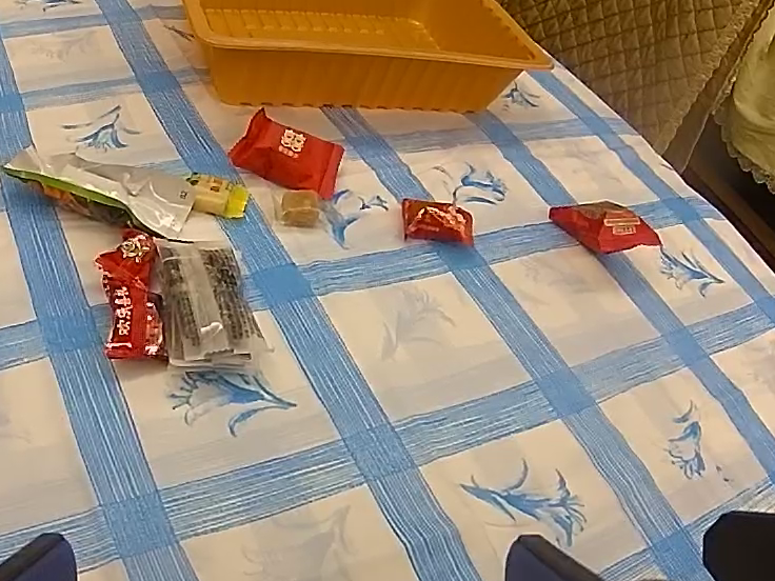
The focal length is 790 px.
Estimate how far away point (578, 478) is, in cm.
38.1
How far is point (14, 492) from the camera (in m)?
0.32
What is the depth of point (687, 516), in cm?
37.6
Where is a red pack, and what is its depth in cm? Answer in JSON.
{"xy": [285, 156], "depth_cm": 47.7}
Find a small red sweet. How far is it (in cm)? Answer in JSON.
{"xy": [449, 222], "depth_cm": 47.0}
